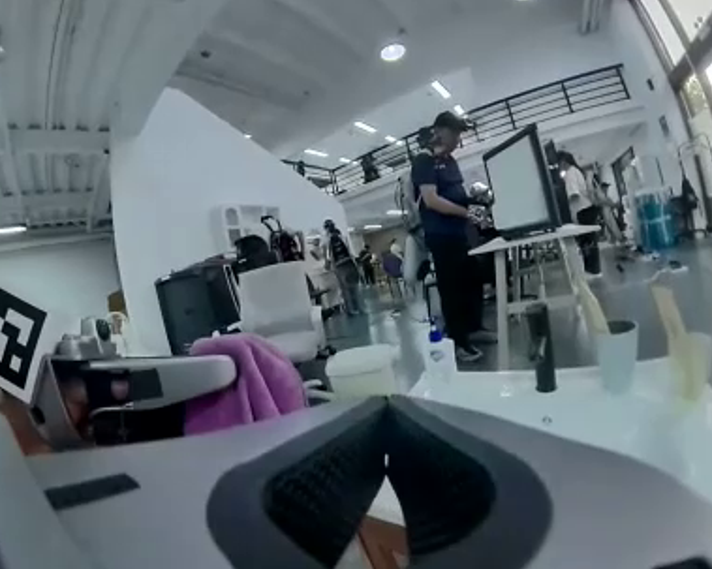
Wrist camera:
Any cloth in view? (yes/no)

yes

